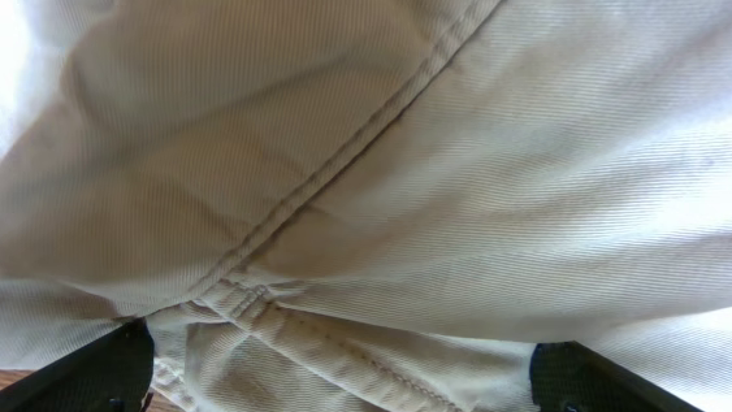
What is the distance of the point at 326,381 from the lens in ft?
0.319

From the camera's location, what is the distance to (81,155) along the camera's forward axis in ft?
0.246

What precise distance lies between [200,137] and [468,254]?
0.055 m

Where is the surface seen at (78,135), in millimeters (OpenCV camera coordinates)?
(-52, -13, 74)

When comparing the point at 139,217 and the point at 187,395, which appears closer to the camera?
the point at 139,217

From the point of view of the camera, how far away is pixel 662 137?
0.075 meters

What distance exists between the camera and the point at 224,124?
0.076 m

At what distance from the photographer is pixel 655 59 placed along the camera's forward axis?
69 millimetres

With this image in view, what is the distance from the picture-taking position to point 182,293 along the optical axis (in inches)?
3.32

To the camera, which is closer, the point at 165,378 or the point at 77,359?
the point at 77,359

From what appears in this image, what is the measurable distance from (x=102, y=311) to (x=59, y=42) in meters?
0.054

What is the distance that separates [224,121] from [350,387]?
6.4cm

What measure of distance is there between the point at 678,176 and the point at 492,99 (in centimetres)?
3.7

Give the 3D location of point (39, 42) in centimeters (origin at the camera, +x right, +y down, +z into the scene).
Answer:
(-5.8, -2.9, 7.1)

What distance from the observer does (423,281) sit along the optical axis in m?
0.086

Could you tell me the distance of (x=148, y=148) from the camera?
77 mm

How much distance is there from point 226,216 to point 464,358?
0.199 ft

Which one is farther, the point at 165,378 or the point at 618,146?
the point at 165,378

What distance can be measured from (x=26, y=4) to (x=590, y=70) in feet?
0.313

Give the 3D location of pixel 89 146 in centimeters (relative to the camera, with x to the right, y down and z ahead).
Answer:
(-5.1, -1.1, 7.5)

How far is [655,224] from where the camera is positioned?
8.2 cm
